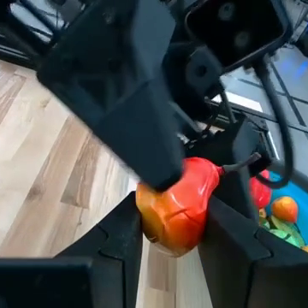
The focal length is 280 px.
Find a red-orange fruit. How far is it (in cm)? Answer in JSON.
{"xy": [174, 205], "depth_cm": 8.5}
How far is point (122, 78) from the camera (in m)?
0.104
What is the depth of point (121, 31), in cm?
10.9
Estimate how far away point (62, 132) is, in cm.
47.2
